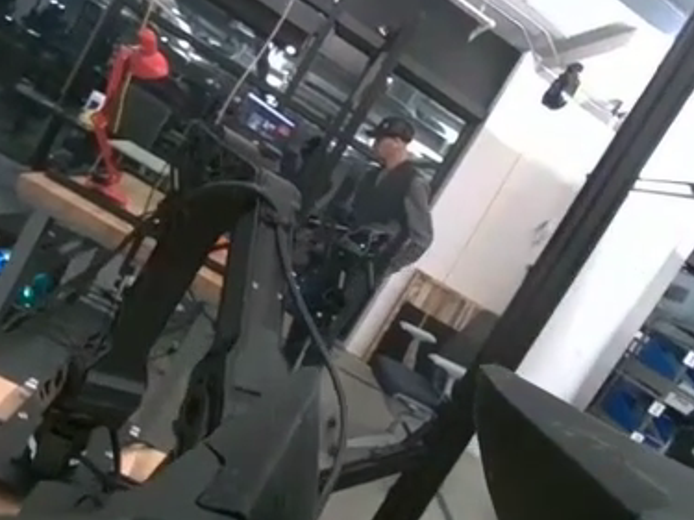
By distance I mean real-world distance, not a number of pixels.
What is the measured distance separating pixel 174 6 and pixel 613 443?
14.335 feet

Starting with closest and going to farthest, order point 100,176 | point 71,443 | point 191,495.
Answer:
point 191,495
point 71,443
point 100,176

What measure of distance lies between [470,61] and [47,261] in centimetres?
324.7

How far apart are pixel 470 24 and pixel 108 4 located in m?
2.47

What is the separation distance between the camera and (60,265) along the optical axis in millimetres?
2526

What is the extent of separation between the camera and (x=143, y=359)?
0.58 m

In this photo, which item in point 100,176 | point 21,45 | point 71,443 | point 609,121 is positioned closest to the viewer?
point 71,443

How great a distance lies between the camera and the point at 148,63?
198.6 centimetres

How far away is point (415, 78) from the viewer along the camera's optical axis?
4393mm

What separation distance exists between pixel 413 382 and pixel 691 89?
110.08 inches

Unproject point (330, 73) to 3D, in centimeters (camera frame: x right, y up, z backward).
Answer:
(-10.9, 122.7, -399.4)

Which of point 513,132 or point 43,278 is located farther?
point 513,132

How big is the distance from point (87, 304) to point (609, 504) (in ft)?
10.08

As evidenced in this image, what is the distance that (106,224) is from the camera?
5.751 feet

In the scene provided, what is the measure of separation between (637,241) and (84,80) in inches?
151.76

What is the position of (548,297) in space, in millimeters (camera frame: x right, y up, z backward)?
(211, -39, -623)

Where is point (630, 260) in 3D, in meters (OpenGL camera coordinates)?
(1.906, -0.001, -4.014)

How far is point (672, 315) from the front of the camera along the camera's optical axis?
437.5cm

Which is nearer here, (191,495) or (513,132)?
(191,495)

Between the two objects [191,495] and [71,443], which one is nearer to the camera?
[191,495]

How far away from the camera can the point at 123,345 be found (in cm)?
57.5

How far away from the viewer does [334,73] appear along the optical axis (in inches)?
157.34

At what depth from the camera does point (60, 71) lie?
4021mm
